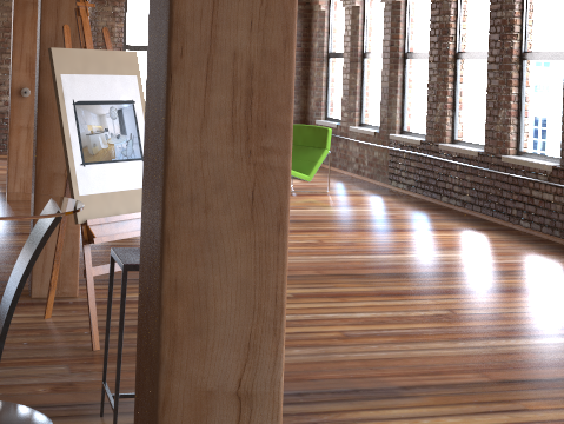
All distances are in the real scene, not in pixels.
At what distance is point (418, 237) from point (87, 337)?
4.48m

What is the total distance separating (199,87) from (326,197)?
998 cm

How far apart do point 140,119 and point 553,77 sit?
5239mm

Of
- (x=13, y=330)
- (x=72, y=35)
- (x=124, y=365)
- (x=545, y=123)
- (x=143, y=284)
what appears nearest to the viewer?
(x=143, y=284)

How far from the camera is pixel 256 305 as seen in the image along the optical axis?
7.83 feet

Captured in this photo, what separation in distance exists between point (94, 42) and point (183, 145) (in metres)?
13.7

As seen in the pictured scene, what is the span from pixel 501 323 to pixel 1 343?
3.39 metres

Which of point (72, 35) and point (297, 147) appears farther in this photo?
point (297, 147)

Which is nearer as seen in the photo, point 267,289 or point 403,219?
point 267,289

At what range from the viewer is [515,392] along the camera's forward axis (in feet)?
16.8

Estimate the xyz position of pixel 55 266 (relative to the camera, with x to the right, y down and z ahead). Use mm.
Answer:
(-1301, 310, 6078)

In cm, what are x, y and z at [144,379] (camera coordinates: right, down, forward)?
(-32, 39, 250)

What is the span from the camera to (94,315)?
18.2ft

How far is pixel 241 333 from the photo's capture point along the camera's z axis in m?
2.38

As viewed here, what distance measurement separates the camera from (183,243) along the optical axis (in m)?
2.31

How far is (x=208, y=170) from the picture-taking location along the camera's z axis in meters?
2.31

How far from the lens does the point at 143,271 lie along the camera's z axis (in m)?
2.53

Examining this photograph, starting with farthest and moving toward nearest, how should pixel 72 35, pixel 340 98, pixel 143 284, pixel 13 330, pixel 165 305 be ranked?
pixel 340 98 > pixel 72 35 > pixel 13 330 > pixel 143 284 > pixel 165 305

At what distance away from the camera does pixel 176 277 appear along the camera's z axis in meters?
2.32

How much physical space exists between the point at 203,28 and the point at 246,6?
0.11 m

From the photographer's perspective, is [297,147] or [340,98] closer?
[297,147]

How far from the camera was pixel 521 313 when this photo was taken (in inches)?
266

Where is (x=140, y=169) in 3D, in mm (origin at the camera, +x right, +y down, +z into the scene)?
(-808, -246, 5972)
